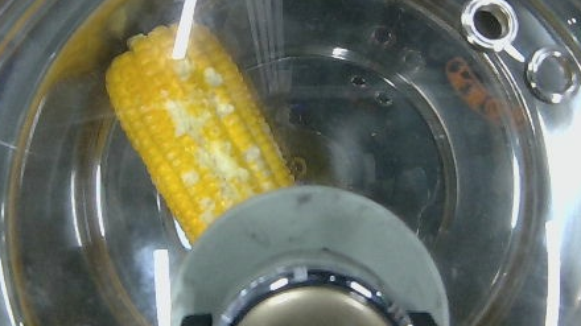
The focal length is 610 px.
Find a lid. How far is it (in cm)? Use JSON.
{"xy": [408, 36], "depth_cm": 25.9}
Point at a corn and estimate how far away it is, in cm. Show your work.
Position in the image: (192, 119)
Edges: (138, 153), (249, 90)
Size in pixels = sqrt((249 - 138)**2 + (153 - 90)**2) = 128 px
Physical size ~ 5.0 cm
Depth = focal length * physical size / size in pixels = 610 * 5.0 / 128 = 23.8 cm
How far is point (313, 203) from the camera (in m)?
0.156
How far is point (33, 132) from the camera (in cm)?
21.8
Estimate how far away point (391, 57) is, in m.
0.270
